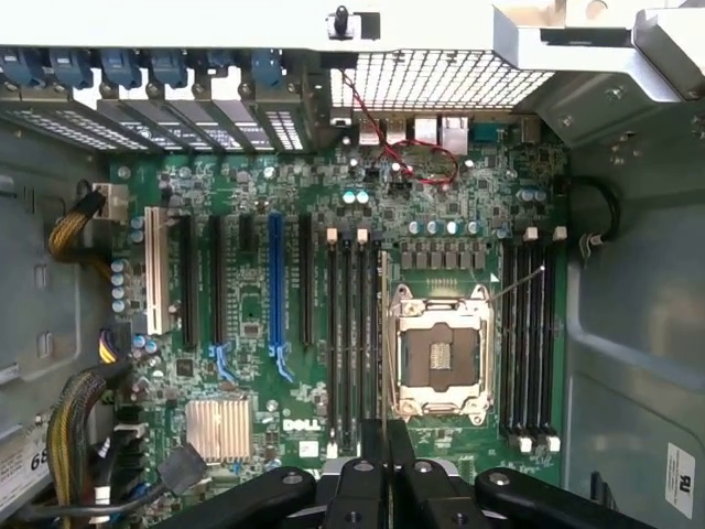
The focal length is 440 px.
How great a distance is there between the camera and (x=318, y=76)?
0.22 meters

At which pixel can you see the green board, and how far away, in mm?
(253,364), 310 mm

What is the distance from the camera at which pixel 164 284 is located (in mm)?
296

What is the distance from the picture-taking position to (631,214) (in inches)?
9.68

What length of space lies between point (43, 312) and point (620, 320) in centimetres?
33.6

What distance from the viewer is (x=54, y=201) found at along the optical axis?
0.831 ft

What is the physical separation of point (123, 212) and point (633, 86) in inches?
11.79

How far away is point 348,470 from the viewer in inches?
4.26

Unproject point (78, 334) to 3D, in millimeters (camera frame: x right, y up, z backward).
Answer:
(-176, -42, -277)

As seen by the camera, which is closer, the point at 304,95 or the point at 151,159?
the point at 304,95

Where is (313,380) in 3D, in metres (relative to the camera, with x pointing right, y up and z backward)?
(-0.027, -0.080, -0.312)

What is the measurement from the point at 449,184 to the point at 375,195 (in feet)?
0.18

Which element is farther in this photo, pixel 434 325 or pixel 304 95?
pixel 434 325

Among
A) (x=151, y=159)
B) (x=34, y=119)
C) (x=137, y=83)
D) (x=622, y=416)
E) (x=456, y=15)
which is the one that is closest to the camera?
(x=456, y=15)

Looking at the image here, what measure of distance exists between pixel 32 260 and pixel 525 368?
32.1 cm

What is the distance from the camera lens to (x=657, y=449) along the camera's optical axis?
220 millimetres

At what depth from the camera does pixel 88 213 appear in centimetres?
24.0

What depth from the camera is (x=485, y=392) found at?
0.31 metres
